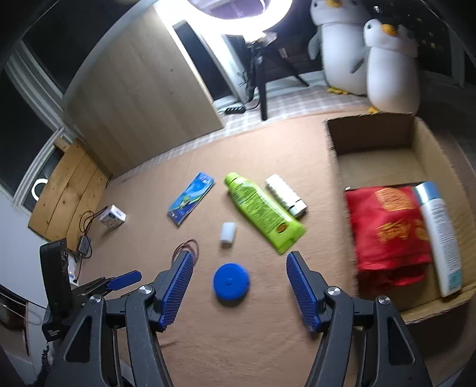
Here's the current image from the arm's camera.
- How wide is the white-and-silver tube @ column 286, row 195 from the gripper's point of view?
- 2.8cm
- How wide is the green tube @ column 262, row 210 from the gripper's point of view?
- 4.8cm
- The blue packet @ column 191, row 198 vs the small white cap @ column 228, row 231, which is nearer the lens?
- The small white cap
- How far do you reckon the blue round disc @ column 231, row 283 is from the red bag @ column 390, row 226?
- 19.4cm
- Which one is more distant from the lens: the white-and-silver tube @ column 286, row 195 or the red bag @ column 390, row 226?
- The white-and-silver tube
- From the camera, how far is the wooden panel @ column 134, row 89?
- 37.8cm
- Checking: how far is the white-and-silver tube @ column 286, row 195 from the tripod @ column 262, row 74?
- 29.3cm
